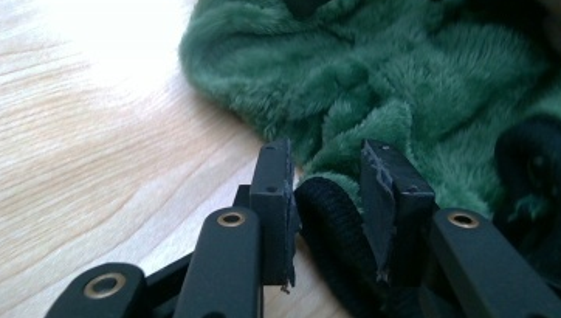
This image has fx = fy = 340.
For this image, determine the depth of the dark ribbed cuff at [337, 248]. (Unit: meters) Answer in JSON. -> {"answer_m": 0.094}
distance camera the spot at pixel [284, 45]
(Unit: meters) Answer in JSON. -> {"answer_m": 0.141}
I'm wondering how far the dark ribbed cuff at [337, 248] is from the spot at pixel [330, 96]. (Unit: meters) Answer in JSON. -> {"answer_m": 0.056}
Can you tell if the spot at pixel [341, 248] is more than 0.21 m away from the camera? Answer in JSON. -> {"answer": false}
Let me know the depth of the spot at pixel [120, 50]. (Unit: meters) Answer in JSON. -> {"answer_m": 0.149}
